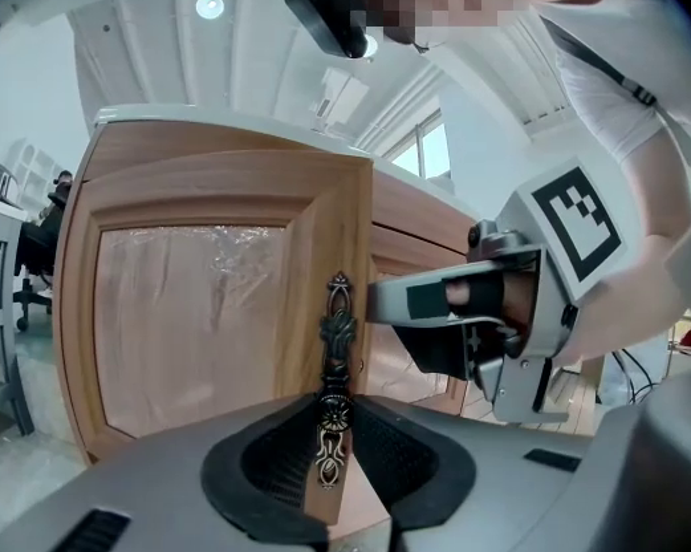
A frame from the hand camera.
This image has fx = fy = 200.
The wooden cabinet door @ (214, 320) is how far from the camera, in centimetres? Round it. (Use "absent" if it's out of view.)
12 cm
